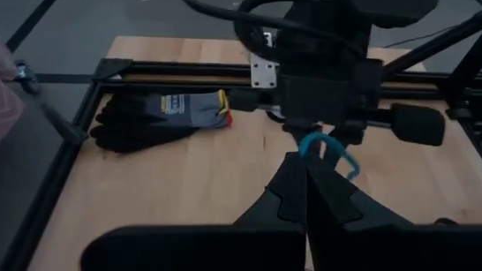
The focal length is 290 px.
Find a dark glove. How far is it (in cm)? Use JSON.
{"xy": [146, 120], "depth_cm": 48.6}
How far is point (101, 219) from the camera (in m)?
0.39
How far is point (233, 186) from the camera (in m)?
0.45
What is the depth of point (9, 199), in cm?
101.0
